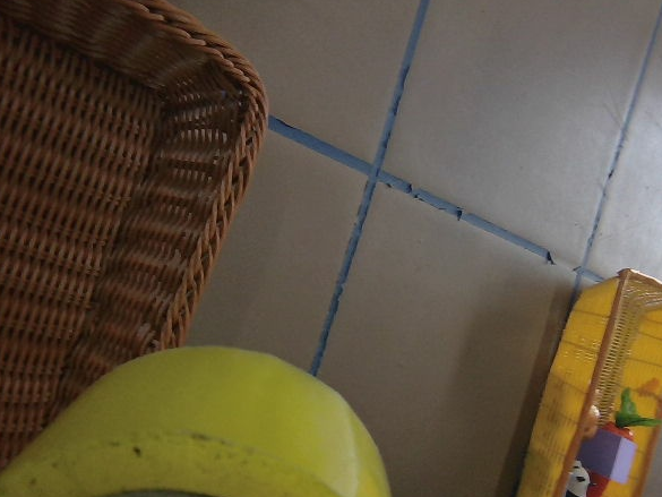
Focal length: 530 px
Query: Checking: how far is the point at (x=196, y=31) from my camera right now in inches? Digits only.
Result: 11.0
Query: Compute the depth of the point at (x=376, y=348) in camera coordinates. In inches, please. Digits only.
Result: 19.6
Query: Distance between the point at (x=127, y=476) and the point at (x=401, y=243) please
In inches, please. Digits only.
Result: 15.8
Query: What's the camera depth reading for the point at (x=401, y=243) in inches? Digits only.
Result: 19.4
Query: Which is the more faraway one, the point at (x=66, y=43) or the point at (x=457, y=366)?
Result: point at (x=457, y=366)
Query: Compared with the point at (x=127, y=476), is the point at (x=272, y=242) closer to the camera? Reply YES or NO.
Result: NO
